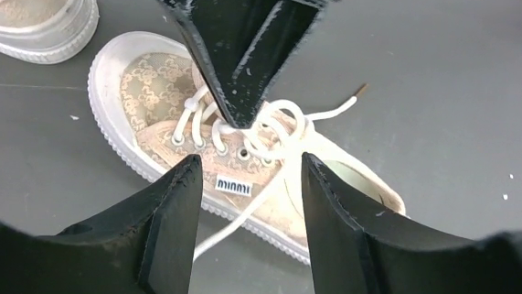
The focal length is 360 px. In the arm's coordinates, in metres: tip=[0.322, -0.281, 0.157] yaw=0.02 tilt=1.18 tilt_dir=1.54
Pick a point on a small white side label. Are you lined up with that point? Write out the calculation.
Small white side label: pixel (226, 184)
Where the gripper would land if lowered vertically: (237, 184)
Error right in the image: about -0.007 m
Error up in the image: about 0.000 m
Image right, in the arm's axes = (cos(yaw), sin(yaw)) = (cos(0.02), sin(0.02)) = (1.000, 0.020)
Image up, in the arm's axes = (-sin(yaw), cos(yaw)) = (-0.020, 1.000)
Move = error right * image right + error up * image up = -0.007 * (1.000, 0.020) + 0.000 * (-0.020, 1.000) = (-0.007, 0.000) m
Goal = tip + move = (0.322, -0.281) + (-0.007, 0.000) = (0.315, -0.281) m
Length of the move = sqrt((-0.007)^2 + 0.000^2) = 0.007 m
Lined up (within 0.02 m)? 0.007 < 0.02, so yes
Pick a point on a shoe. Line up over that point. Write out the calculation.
Shoe: pixel (153, 104)
Where the gripper would land if lowered vertically: (237, 184)
Error right in the image: about -0.059 m
Error up in the image: about 0.058 m
Image right, in the arm's axes = (cos(yaw), sin(yaw)) = (cos(0.02), sin(0.02)) = (1.000, 0.020)
Image up, in the arm's axes = (-sin(yaw), cos(yaw)) = (-0.020, 1.000)
Move = error right * image right + error up * image up = -0.059 * (1.000, 0.020) + 0.058 * (-0.020, 1.000) = (-0.060, 0.057) m
Goal = tip + move = (0.322, -0.281) + (-0.060, 0.057) = (0.262, -0.224) m
Length of the move = sqrt((-0.060)^2 + 0.057^2) = 0.083 m
Lined up to begin with (within 0.02 m)? 0.083 >= 0.02, so no
